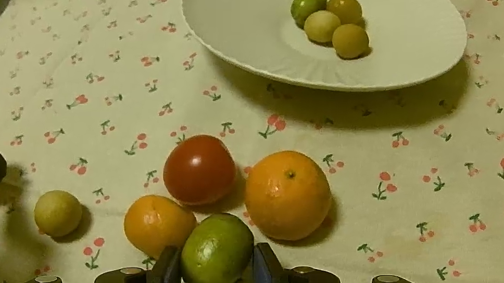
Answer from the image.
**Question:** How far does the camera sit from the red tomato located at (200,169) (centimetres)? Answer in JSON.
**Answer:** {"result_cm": 19.0}

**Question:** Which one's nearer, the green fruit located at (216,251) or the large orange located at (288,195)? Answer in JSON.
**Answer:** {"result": "green fruit"}

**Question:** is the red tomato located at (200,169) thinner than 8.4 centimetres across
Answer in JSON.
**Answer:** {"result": true}

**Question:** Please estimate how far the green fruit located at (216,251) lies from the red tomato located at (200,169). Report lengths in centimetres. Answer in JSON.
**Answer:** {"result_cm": 6.6}

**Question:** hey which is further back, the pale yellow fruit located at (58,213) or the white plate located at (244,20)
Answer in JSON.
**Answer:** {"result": "white plate"}

